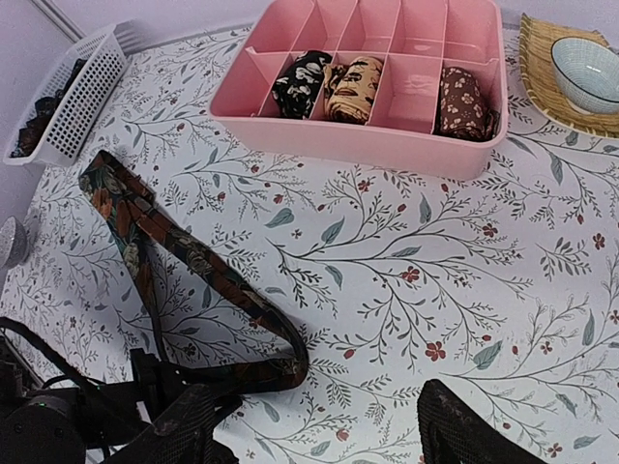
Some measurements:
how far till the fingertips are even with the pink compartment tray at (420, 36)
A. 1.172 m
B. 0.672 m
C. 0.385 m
C
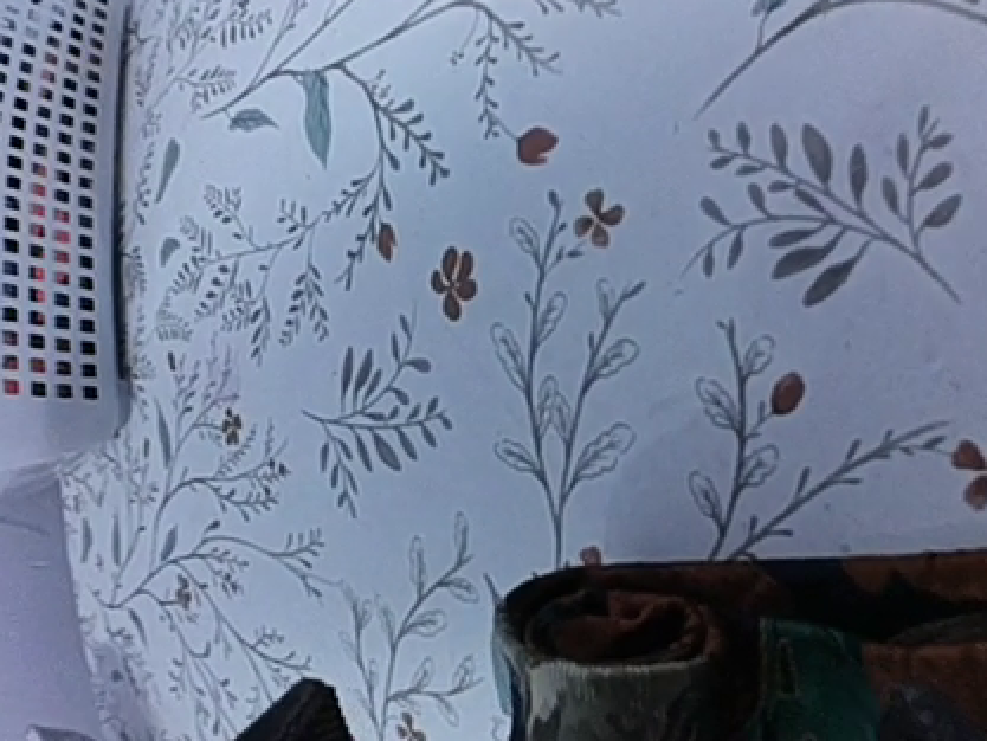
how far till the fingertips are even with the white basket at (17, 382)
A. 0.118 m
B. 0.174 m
B
